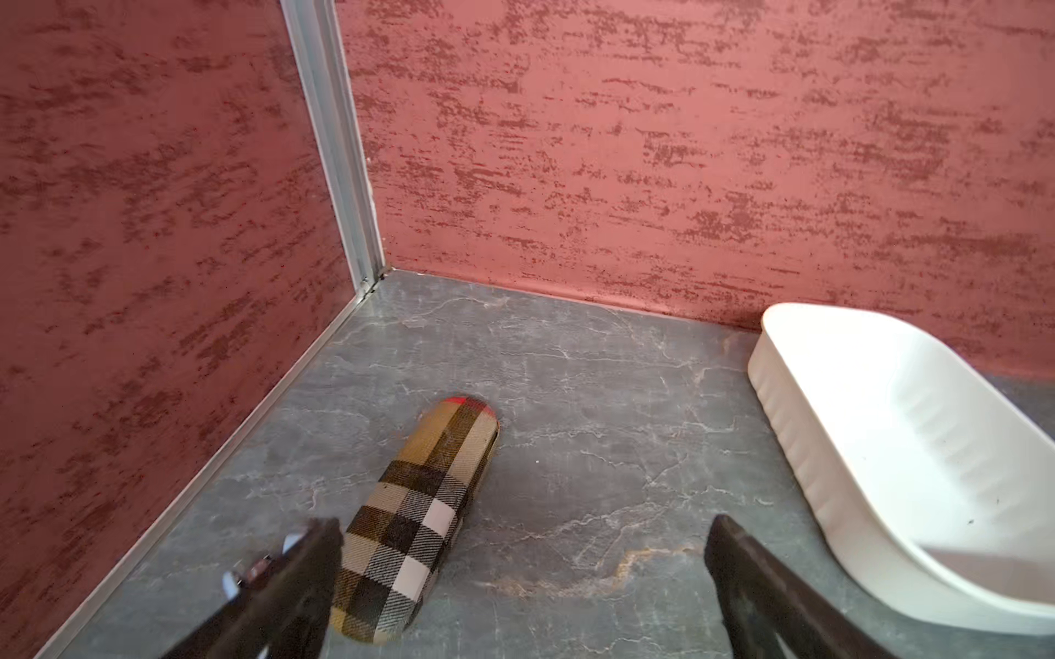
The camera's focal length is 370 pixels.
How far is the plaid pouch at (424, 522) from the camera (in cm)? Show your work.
Actual span ≈ 6.0 cm
Opposite edges: (369, 496), (454, 537)
Span in the image = √((454 − 369)² + (537 − 496)²) = 94 px
Distance = focal length × actual span ÷ span in the image = 370 × 6.0 ÷ 94 = 23.6 cm
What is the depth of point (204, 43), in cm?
27.8
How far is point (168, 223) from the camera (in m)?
0.273
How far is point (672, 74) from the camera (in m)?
0.334
